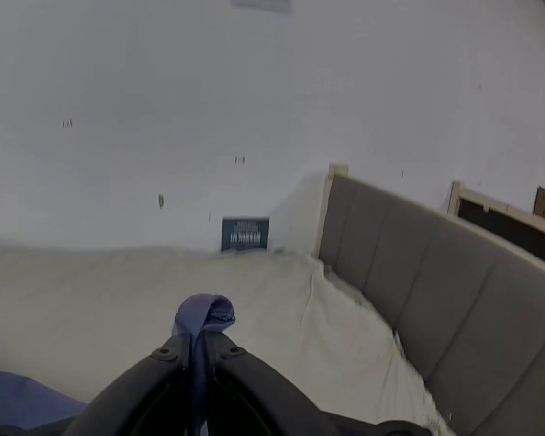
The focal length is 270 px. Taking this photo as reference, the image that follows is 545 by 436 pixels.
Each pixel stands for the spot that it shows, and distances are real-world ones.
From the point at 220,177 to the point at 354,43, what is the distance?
2.472ft

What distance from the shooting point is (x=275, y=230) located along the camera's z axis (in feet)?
3.417

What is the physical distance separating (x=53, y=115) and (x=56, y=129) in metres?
0.056

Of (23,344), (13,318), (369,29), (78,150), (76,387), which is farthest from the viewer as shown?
(369,29)

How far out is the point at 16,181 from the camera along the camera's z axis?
676 mm

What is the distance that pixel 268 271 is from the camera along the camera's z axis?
83.0 cm

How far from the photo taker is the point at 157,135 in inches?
31.97

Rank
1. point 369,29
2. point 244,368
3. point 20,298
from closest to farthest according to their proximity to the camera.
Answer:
point 244,368 → point 20,298 → point 369,29

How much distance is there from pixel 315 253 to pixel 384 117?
62.3 cm

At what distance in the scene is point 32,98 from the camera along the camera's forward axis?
24.41 inches

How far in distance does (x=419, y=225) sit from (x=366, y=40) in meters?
0.810

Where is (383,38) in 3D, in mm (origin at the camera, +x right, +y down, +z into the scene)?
(511, -725, 941)

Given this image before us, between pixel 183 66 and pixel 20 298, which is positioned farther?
pixel 183 66

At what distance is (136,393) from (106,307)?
61.4cm

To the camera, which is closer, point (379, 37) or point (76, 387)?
point (76, 387)

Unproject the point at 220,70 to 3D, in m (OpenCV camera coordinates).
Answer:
(-0.151, -0.491, 0.809)

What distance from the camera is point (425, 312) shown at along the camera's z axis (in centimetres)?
48.7

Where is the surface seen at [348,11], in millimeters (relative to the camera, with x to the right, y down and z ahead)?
(353, -795, 868)

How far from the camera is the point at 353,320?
599mm

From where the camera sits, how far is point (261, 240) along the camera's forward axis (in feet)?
3.397

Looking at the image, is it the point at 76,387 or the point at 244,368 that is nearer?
the point at 244,368

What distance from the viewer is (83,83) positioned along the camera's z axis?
0.674 m

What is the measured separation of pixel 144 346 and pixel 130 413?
0.499m
